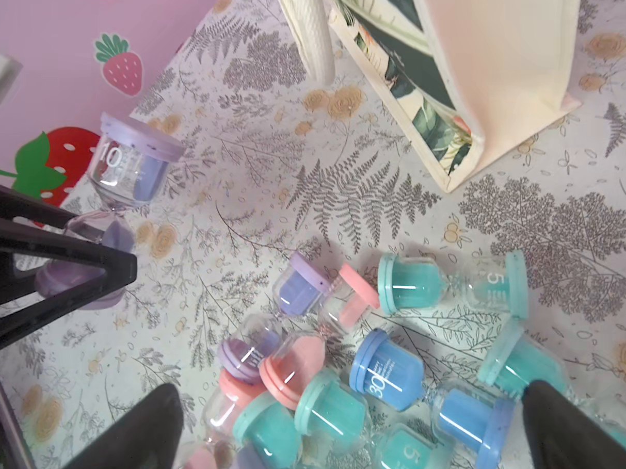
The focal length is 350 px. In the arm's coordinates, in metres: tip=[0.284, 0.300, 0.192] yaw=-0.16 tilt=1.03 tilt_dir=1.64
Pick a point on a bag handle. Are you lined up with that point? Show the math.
Bag handle: at (305, 12)
Where the gripper would land if lowered vertically: (434, 417)
Error right in the picture ≈ -0.032 m
Error up in the picture ≈ 0.190 m
Picture right, in the arm's axes = (cos(yaw), sin(yaw)) = (cos(-0.16), sin(-0.16)) = (0.987, -0.159)
Picture up, in the arm's axes = (-sin(yaw), cos(yaw)) = (0.159, 0.987)
Move = error right · picture right + error up · picture up = -0.032 · (0.987, -0.159) + 0.190 · (0.159, 0.987) = (-0.001, 0.193) m
Target = tip + move = (0.284, 0.300) + (-0.001, 0.193) = (0.283, 0.493) m
Distance to move = √((-0.001)² + 0.193²) = 0.193 m
Lined up (within 0.02 m)? 0.193 ≥ 0.02, so no
